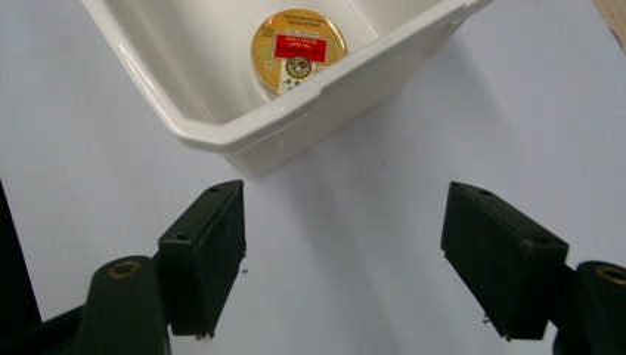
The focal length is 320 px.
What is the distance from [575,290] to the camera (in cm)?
6.4

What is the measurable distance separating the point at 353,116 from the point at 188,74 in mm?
129

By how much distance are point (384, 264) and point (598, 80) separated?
244mm

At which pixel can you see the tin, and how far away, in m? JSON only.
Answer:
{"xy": [297, 49], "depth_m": 0.223}

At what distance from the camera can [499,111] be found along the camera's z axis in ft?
0.862

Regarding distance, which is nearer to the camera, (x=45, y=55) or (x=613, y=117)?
(x=45, y=55)

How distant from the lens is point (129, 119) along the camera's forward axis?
23.5cm

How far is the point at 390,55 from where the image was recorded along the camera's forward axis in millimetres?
123

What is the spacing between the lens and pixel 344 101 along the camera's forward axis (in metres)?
0.190

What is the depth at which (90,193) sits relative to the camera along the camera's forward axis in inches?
8.83

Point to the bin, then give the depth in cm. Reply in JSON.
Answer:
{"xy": [325, 95], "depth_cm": 11.8}

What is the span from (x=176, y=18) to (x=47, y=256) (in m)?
0.195

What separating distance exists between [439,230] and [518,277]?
181 millimetres

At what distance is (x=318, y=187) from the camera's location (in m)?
0.239

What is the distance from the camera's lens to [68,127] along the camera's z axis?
0.754 ft

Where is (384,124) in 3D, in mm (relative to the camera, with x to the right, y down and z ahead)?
(57, -42, 252)

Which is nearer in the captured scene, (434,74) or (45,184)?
(45,184)

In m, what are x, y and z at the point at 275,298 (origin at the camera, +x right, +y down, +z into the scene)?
(-0.025, 0.084, 0.224)
